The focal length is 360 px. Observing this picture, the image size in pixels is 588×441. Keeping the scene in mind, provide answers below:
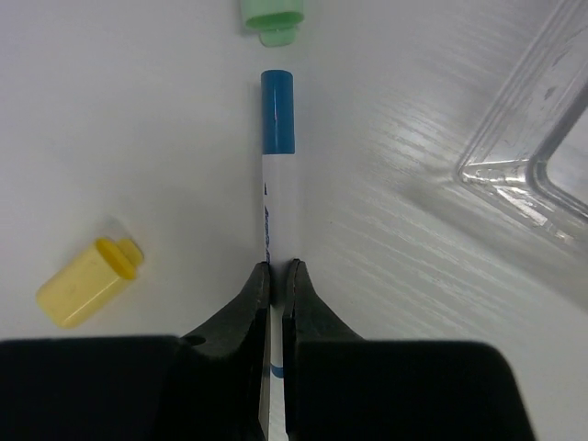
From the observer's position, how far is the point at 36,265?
0.550 ft

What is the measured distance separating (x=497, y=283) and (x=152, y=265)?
0.496 ft

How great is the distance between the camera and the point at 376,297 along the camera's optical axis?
0.517ft

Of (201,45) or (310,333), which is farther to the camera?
(201,45)

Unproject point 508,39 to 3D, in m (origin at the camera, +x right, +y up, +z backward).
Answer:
(0.084, 0.073, -0.142)

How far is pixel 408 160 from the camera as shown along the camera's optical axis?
15.0cm

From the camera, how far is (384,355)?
33 mm

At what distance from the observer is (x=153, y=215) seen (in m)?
0.16

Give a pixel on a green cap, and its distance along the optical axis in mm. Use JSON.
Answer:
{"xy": [271, 14], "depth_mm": 134}

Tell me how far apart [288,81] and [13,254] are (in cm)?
15.0

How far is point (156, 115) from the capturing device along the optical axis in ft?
0.51

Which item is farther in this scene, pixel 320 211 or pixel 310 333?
pixel 320 211

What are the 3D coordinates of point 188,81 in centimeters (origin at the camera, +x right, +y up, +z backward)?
(-4.5, 6.0, -15.3)

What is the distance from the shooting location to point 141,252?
0.535 ft

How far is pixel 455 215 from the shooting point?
151 mm

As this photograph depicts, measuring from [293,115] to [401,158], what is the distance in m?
0.05

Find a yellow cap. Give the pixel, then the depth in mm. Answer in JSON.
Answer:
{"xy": [86, 279], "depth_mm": 151}

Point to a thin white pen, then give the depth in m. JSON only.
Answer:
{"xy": [278, 188], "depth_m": 0.135}

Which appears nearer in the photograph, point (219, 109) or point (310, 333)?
point (310, 333)

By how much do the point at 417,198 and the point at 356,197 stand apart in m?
0.03
